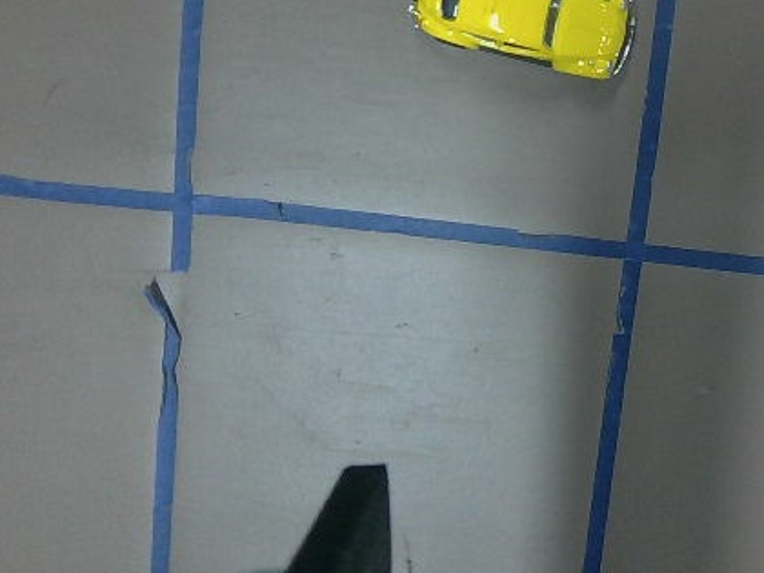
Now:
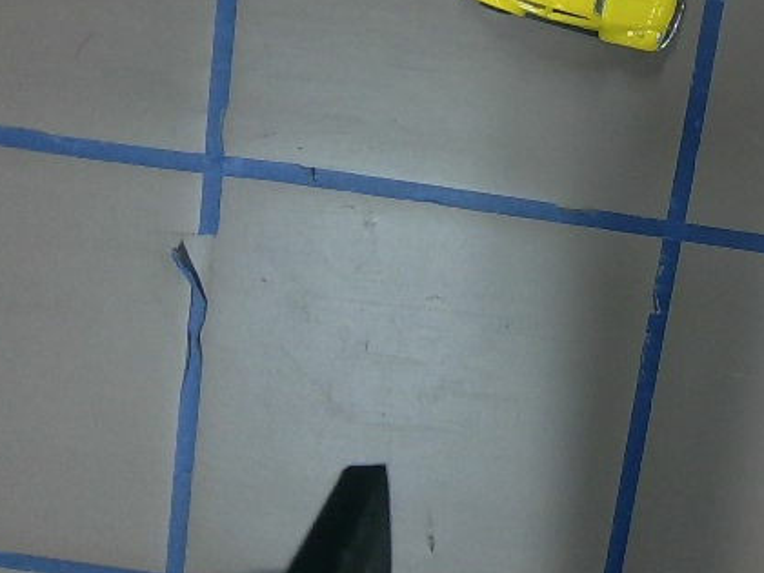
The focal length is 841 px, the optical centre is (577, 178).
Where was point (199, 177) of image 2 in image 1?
[169, 215]
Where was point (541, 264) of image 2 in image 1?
[505, 289]
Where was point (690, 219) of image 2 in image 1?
[649, 240]
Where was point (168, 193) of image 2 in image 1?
[139, 233]
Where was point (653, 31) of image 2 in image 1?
[604, 60]
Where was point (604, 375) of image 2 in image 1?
[572, 396]
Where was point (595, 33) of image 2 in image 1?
[549, 64]
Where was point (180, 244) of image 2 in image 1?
[153, 282]
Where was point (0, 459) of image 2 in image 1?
out of view
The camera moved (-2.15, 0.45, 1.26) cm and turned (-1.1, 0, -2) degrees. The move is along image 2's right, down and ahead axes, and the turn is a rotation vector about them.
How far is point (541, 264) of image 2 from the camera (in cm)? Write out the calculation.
Same point in image 1: (505, 289)
Lens distortion: small
With the camera's turn undone = (505, 289) rotated by (1.1, 0, 2) degrees = (502, 270)
Parallax in x = 502 - 541 = -39 px
Pixels from centre = 502 - 577 = -75 px
Depth = (focal length * move right - pixels from centre * move ahead) / parallax = (841 * (-2.15) - (-75) * 1.26) / (-39) = (-1808.15 - (-94.5)) / (-39) = -1713.65 / (-39) = 43.9 cm
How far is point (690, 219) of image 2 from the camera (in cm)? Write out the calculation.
Same point in image 1: (649, 240)
Lens distortion: small
With the camera's turn undone = (649, 240) rotated by (1.1, 0, 2) degrees = (647, 226)
Parallax in x = 647 - 690 = -43 px
Pixels from centre = 647 - 577 = 70 px
Depth = (focal length * move right - pixels from centre * move ahead) / parallax = (841 * (-2.15) - 70 * 1.26) / (-43) = (-1808.15 - 88.2) / (-43) = -1896.35 / (-43) = 44.1 cm
